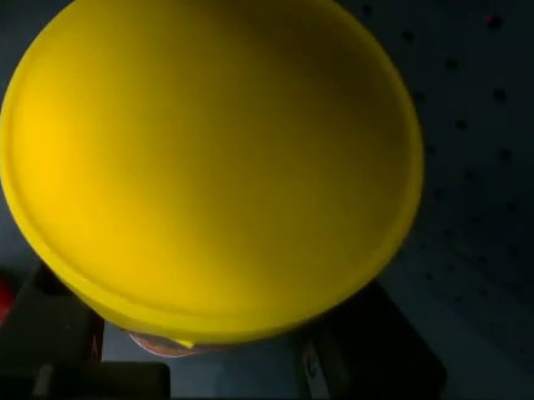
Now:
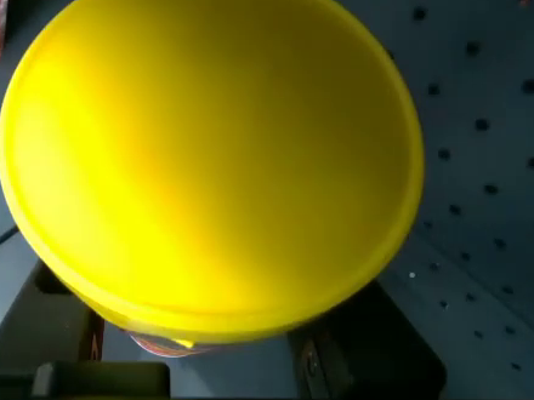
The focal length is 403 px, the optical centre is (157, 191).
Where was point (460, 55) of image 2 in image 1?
out of view
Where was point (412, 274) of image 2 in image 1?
hidden
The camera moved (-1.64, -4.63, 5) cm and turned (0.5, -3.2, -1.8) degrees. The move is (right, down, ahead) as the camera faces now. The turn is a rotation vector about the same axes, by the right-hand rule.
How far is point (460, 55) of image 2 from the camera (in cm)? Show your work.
In image 1: out of view, so can't triangulate
Depth: about 17.5 cm
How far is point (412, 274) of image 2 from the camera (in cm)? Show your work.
In image 1: hidden, so can't triangulate
Depth: about 27.0 cm
